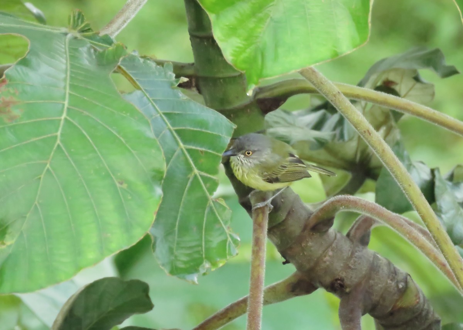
wondering how long the bird at (x=267, y=163) is
Answer in a sentence.
In the real world, the longest dimension of the bird at (x=267, y=163) is about 10.7 cm.
